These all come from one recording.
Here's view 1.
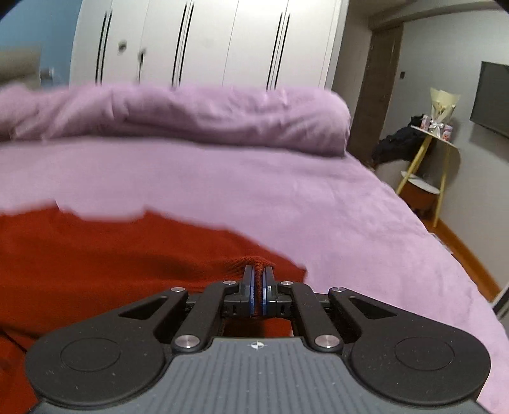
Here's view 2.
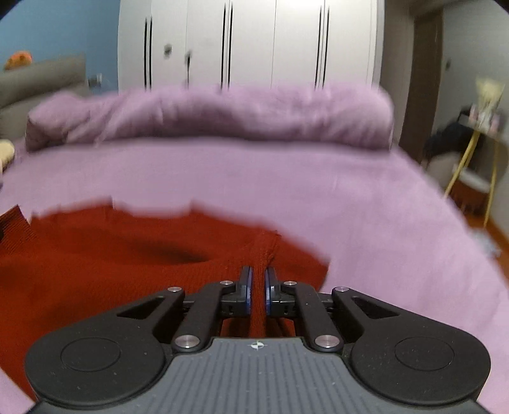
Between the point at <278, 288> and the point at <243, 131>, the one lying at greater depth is the point at <243, 131>.
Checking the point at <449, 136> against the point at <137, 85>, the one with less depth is the point at <449, 136>.
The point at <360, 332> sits 61 millimetres from the camera.
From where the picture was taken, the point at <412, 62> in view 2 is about 2156 millimetres away.
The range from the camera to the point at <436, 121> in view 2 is 1871 millimetres.
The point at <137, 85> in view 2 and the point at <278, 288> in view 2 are 2538 millimetres apart.
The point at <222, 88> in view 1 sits 683 millimetres from the camera.
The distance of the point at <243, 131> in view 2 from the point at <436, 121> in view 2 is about 2452 millimetres.
